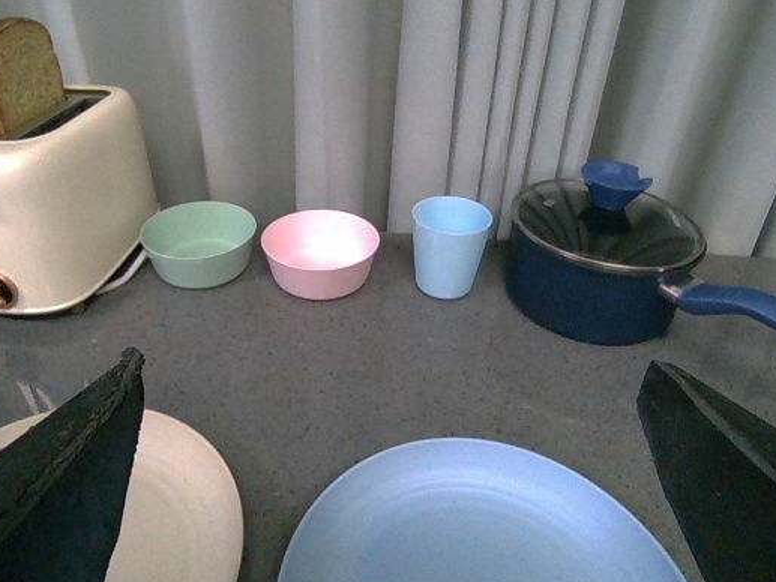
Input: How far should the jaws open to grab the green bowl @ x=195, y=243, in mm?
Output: 108 mm.
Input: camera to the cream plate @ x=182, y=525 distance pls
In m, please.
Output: 0.359 m.
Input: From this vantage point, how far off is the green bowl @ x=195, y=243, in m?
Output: 0.649 m.
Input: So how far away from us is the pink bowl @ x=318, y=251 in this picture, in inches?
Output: 24.9 in.
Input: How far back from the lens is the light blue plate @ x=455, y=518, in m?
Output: 0.373 m.
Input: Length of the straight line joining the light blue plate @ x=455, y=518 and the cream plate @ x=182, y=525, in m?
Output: 0.168 m.
